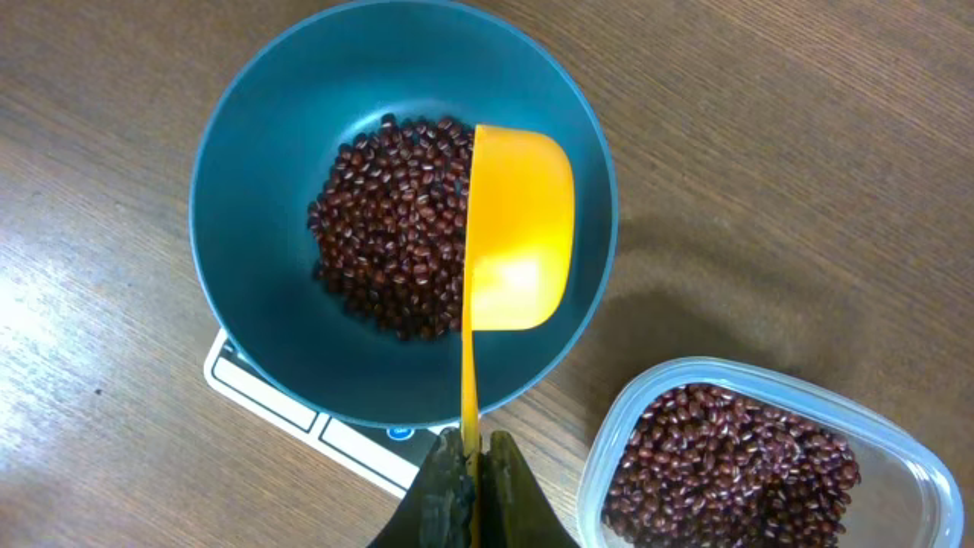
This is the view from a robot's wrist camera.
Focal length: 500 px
Input: The teal-blue bowl @ column 259, row 198 sits on which side of the fingers, left or right?
Output: left
Input: How far must you still advance to be level with the teal-blue bowl @ column 259, row 198? In mm, please. Just the number.
Output: 146
Input: My hand camera: how far up or down to the teal-blue bowl @ column 259, row 198 from my aim? In mm, please.
Output: up 9
